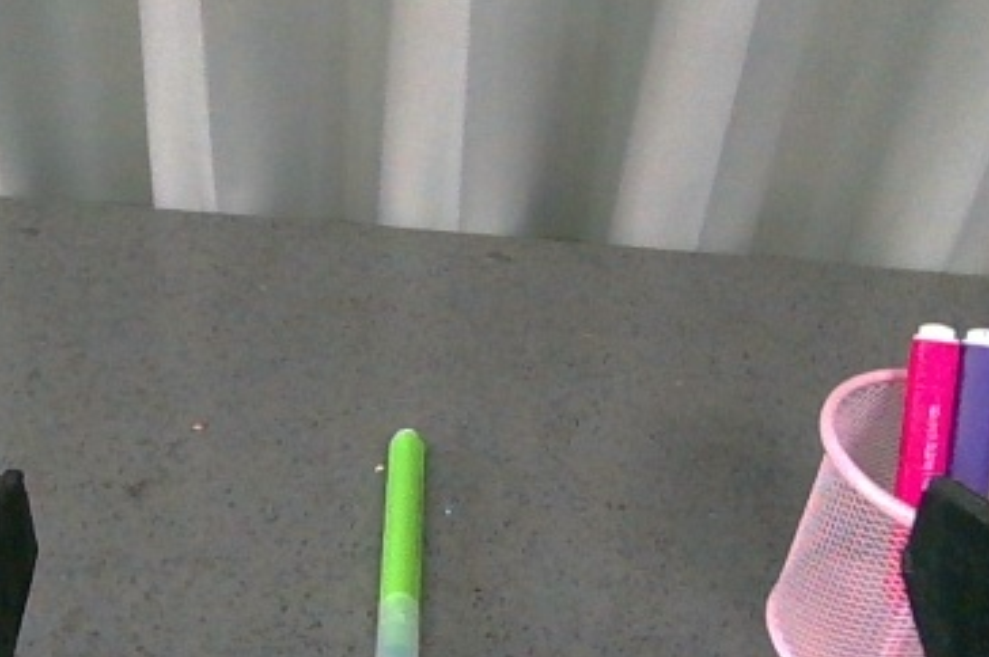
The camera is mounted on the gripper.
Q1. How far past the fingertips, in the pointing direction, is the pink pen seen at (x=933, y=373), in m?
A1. Approximately 0.208 m

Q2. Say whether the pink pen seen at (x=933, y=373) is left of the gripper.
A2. No

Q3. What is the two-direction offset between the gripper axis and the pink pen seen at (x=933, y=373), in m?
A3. Right 0.175 m / down 0.125 m

